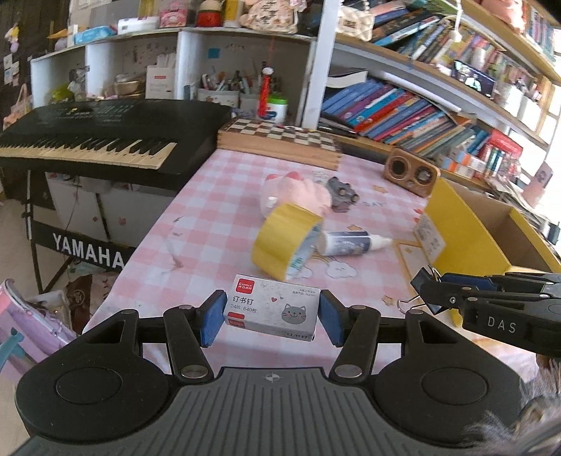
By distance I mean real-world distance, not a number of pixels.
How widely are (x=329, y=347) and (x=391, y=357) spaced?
0.237 feet

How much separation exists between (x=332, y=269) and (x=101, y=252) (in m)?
0.817

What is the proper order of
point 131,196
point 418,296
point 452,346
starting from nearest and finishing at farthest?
point 452,346 < point 418,296 < point 131,196

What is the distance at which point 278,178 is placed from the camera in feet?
1.133

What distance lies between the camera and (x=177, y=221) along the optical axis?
35.7 centimetres

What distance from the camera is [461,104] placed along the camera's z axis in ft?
2.173

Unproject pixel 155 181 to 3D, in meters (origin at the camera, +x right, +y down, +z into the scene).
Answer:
(-0.221, -0.099, 0.461)

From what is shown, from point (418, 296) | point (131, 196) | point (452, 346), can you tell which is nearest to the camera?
point (452, 346)

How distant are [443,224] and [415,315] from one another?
1.101ft

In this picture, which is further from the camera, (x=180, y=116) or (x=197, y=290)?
(x=180, y=116)

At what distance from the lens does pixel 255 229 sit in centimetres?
36.9

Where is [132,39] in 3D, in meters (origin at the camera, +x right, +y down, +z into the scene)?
(-0.562, -0.784, 0.732)

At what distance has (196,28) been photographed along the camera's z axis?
0.561 m

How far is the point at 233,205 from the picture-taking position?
40.8 cm

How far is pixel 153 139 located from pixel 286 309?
0.547 m

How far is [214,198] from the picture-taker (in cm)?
41.7

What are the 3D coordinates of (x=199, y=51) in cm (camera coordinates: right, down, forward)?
(-24.8, -63.2, 72.5)

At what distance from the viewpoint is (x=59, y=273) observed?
101.9cm

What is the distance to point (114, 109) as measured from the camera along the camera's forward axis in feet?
2.011

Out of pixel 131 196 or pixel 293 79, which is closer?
pixel 293 79

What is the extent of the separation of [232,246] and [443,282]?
24.8cm

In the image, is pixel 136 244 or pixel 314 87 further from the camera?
pixel 136 244

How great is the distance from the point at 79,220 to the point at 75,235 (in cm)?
32.1
